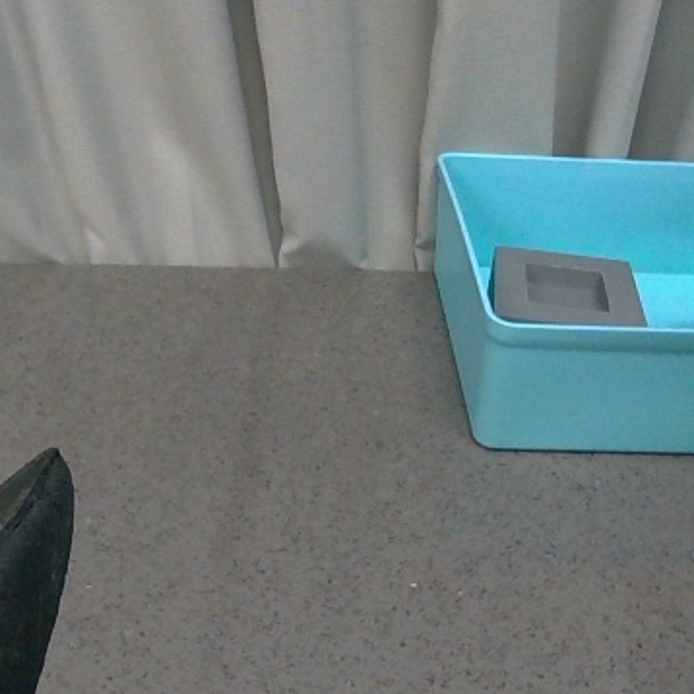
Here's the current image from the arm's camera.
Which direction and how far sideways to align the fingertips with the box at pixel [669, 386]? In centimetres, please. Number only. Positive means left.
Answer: -19.7
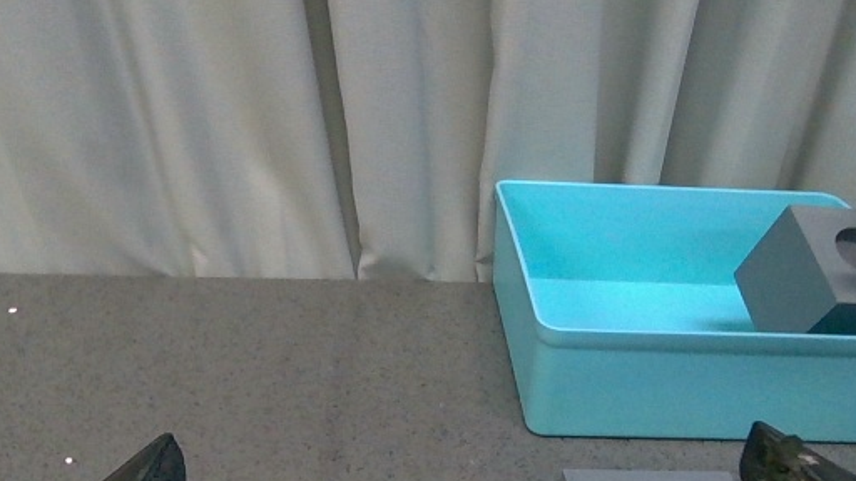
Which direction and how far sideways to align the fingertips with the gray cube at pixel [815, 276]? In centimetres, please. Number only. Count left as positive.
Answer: -27.5
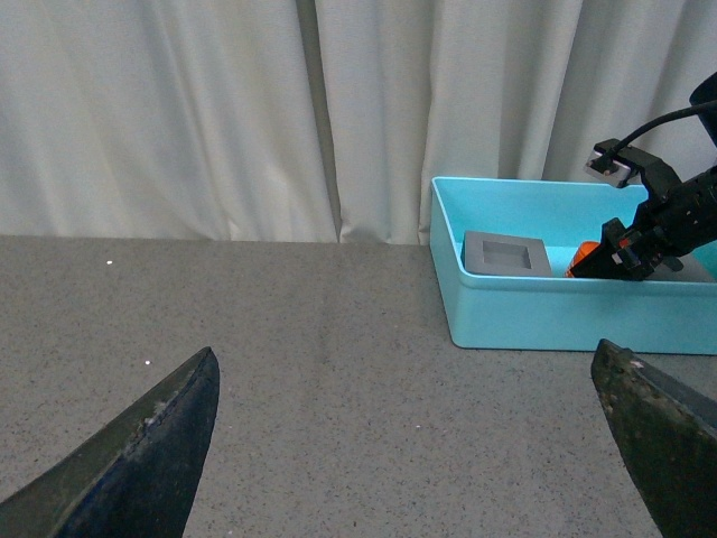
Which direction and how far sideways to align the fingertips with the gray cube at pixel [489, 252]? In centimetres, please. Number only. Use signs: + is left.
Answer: -13.9
